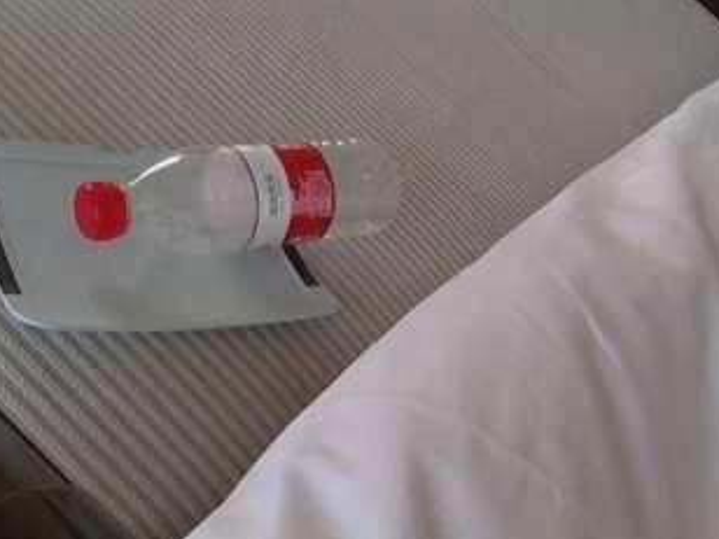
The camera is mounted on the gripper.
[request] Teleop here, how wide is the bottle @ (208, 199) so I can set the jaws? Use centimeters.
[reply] 6 cm
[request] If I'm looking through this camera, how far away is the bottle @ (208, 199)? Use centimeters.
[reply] 54 cm
